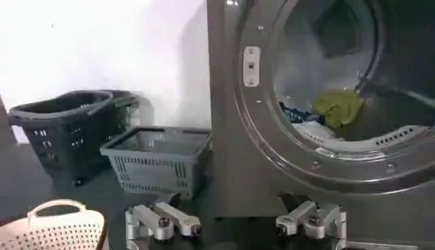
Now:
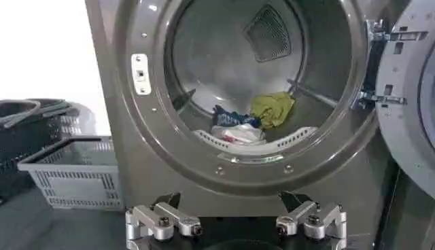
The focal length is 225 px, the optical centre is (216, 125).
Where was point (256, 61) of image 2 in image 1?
[322, 57]
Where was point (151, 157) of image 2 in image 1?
[251, 148]
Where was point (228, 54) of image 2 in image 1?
[292, 50]
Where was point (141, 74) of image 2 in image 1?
[251, 66]
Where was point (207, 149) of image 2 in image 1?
[305, 143]
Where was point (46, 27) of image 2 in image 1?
[117, 22]
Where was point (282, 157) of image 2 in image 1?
[384, 155]
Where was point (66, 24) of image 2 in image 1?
[135, 19]
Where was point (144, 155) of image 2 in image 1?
[243, 145]
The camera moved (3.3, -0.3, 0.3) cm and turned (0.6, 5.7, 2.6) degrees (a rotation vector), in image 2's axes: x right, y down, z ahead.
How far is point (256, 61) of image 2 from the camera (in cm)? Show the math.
Match in image 1: (322, 57)
Lens distortion: small
Corrected for the turn = (322, 57) rotated by (-0.6, -5.7, -2.6) degrees = (293, 58)
Parallax in x = 293 - 256 = 37 px
Pixels from centre = 293 - 216 = 77 px
Depth = (focal length * move right - pixels from centre * move ahead) / parallax = (225 * 3.3 - 77 * 0.3) / 37 = (742.5 - 23.1) / 37 = 719.4 / 37 = 19.4 cm
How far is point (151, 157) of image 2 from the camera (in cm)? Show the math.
Match in image 1: (251, 148)
Lens distortion: small
Corrected for the turn = (251, 148) rotated by (-0.6, -5.7, -2.6) degrees = (229, 149)
Parallax in x = 229 - 151 = 78 px
Pixels from centre = 229 - 216 = 13 px
Depth = (focal length * move right - pixels from centre * move ahead) / parallax = (225 * 3.3 - 13 * 0.3) / 78 = (742.5 - 3.9) / 78 = 738.6 / 78 = 9.5 cm
